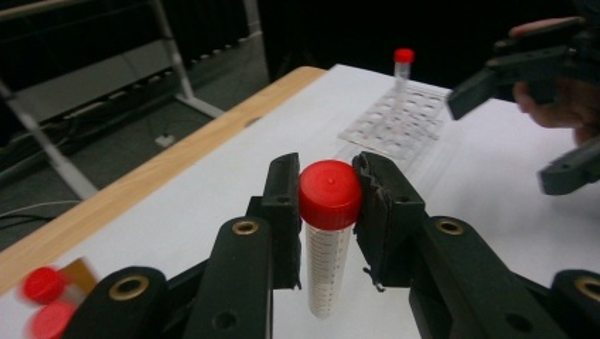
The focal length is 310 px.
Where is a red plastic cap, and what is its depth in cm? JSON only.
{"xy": [330, 185], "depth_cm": 8.6}
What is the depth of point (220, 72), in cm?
218.2
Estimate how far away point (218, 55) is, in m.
2.439
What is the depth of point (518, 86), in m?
0.244
